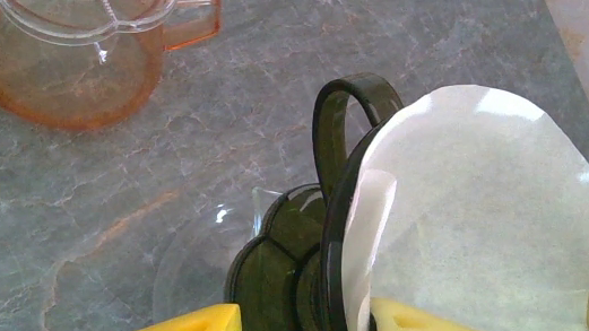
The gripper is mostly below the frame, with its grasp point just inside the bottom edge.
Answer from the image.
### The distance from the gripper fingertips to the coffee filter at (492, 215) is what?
Roughly 7.7 cm

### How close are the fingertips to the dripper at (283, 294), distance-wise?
Roughly 7.2 cm

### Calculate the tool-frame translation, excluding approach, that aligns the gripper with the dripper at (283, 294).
0.6 cm to the left, then 4.4 cm down

